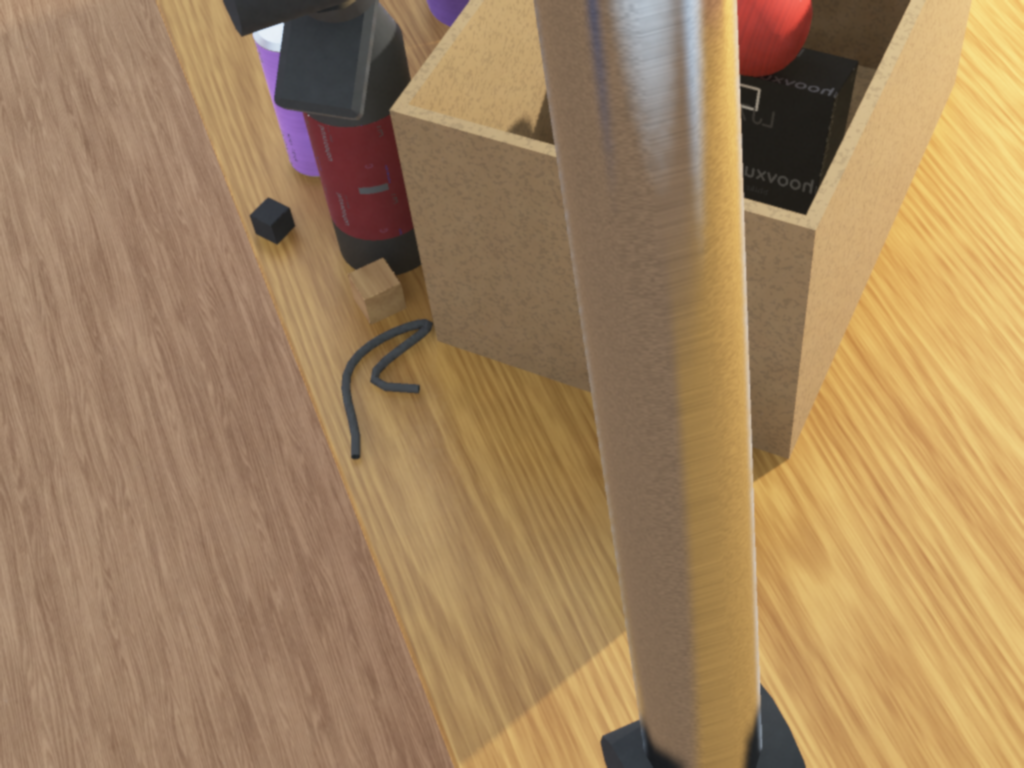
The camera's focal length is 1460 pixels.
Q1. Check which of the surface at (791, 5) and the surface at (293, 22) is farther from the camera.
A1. the surface at (791, 5)

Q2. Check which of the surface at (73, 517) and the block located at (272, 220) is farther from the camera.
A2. the surface at (73, 517)

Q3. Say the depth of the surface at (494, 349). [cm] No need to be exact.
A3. about 101 centimeters

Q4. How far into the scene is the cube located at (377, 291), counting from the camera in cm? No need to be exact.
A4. about 103 centimeters

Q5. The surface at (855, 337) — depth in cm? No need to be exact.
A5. about 100 centimeters

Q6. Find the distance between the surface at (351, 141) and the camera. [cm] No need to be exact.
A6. about 96 centimeters

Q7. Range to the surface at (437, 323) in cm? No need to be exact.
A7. about 102 centimeters

